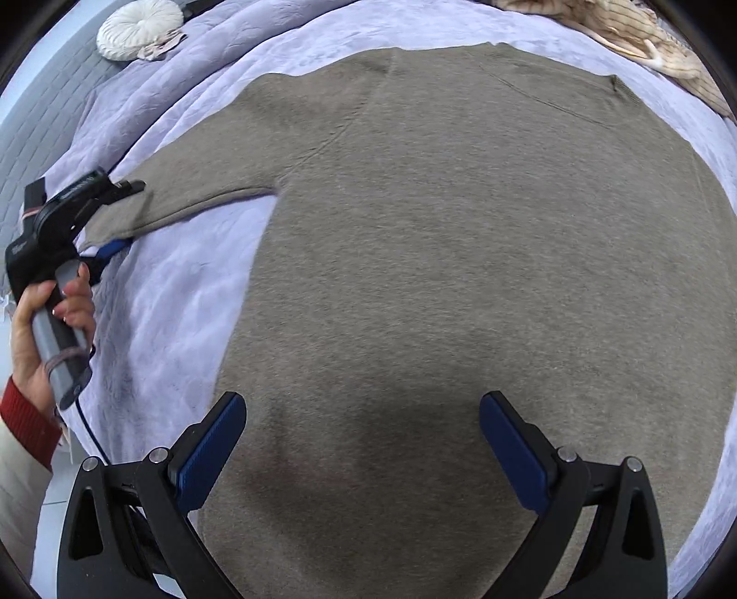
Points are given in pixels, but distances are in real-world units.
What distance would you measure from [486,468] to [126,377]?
0.30 meters

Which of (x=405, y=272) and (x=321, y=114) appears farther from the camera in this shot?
(x=321, y=114)

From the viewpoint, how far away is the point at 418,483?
122 millimetres

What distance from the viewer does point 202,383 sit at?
174 mm

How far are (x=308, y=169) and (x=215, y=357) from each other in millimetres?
147

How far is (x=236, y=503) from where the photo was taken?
142mm

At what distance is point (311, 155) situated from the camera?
18.5cm

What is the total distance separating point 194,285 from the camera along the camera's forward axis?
0.644ft

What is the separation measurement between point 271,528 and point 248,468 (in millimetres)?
43

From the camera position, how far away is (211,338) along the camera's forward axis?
181 millimetres

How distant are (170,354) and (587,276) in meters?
0.29

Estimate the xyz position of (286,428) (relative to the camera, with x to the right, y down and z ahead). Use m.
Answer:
(-0.042, 0.064, 0.146)

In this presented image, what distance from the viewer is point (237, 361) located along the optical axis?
164mm

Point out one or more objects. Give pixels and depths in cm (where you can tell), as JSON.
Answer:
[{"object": "round white cushion", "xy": [137, 27]}, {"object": "olive-brown knit sweater", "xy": [460, 257], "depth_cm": 14.4}, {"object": "lavender blanket", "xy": [184, 295], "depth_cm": 19.7}]

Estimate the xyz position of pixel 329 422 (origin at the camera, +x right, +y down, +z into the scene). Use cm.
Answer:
(-1.6, 5.7, 14.1)

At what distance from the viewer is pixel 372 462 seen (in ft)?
0.43
